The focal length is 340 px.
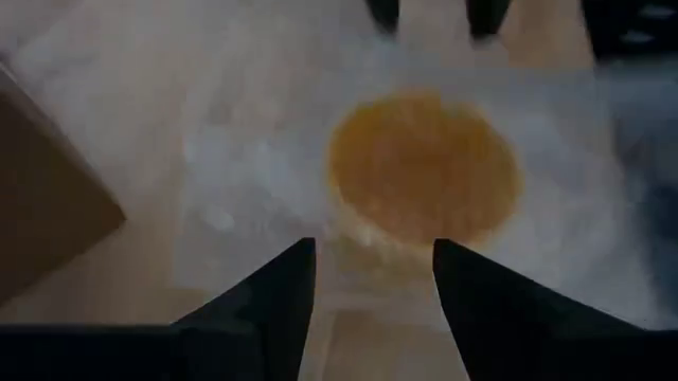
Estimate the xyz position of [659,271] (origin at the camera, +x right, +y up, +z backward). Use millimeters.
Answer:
(227, -56, -242)

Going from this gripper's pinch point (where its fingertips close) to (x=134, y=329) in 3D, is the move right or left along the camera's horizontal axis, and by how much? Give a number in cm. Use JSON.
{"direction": "left", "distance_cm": 3.1}

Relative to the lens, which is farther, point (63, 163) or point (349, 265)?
point (349, 265)

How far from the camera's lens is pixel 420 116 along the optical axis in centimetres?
18.9

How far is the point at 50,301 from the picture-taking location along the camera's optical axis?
0.204 meters

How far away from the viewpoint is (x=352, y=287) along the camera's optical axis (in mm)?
224

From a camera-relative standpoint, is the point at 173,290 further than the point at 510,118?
No

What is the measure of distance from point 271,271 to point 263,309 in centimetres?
1.8

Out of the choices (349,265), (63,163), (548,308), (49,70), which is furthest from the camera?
(49,70)

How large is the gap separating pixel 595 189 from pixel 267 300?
0.995 feet

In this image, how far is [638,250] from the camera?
0.250 meters

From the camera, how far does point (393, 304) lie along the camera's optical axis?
220mm

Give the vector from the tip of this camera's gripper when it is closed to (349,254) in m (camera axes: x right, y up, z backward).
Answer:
(-0.005, -0.023, -0.126)

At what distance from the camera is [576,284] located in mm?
236

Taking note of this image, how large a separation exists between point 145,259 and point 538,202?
28.7 centimetres

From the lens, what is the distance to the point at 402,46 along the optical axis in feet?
1.165

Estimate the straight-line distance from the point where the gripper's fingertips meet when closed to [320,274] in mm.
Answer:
125

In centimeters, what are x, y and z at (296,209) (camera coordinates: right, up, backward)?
(-3.3, -1.1, -25.1)

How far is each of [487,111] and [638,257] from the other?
0.161m

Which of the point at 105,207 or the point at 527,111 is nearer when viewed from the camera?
the point at 105,207

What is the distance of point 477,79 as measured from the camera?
1.095 ft

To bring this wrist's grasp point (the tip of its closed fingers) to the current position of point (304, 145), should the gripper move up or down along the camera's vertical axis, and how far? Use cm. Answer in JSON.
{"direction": "up", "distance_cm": 5.9}

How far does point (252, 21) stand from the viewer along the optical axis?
362mm

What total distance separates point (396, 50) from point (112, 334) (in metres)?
0.365

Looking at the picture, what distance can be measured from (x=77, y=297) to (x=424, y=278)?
21.8 cm

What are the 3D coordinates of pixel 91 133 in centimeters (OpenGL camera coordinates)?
(-20.1, 4.8, -27.3)

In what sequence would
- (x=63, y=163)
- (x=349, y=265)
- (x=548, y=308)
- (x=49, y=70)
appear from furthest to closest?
(x=49, y=70)
(x=349, y=265)
(x=63, y=163)
(x=548, y=308)
